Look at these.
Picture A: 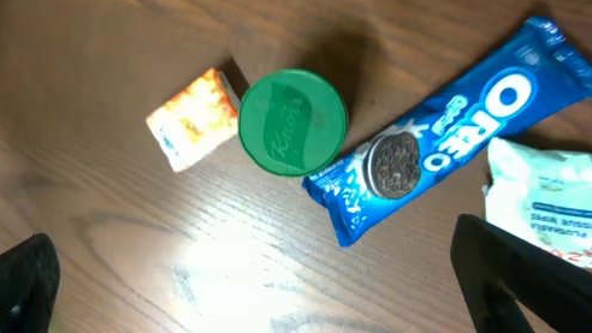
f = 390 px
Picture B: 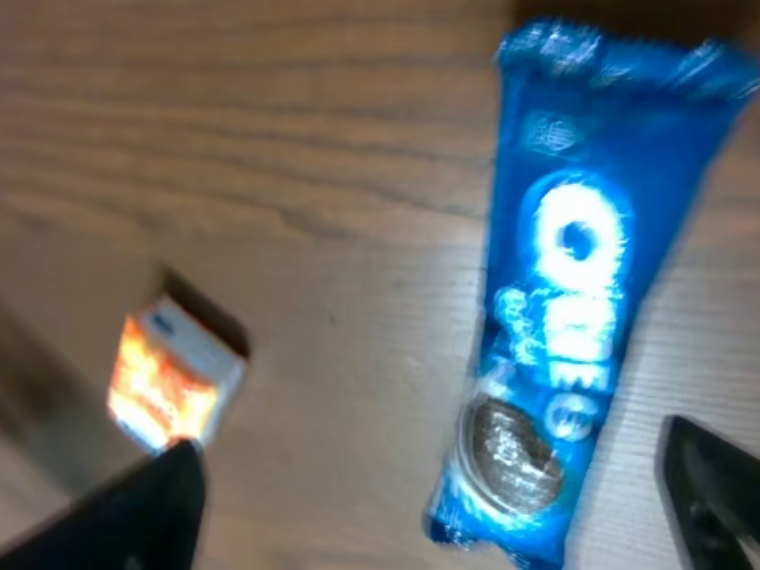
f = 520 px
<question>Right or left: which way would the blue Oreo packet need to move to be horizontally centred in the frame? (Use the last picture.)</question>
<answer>left</answer>
